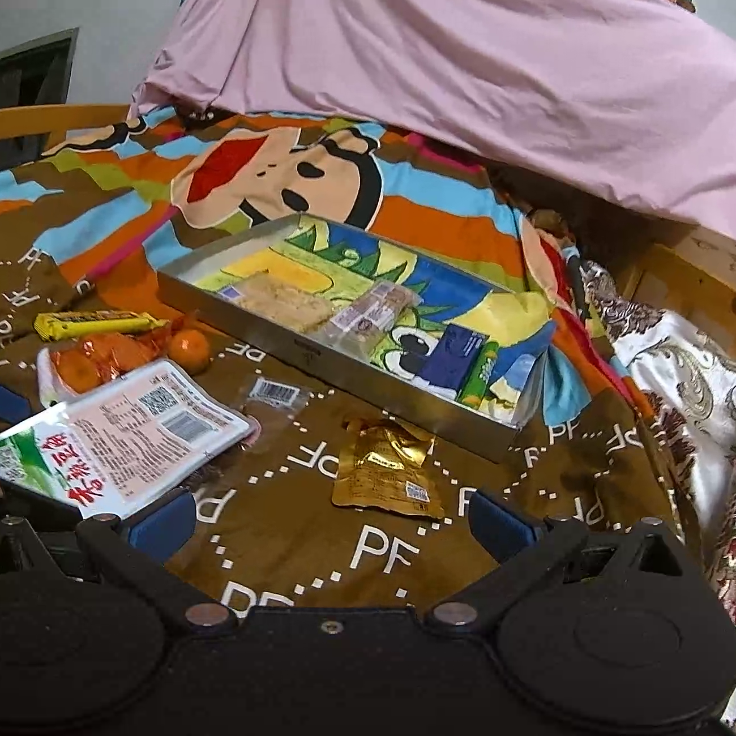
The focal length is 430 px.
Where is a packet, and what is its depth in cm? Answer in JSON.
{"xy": [356, 328], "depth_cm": 33.5}
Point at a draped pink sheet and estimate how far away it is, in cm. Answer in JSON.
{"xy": [633, 103], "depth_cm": 43.5}
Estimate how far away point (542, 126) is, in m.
0.54
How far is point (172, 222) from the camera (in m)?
0.44
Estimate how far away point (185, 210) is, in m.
0.47
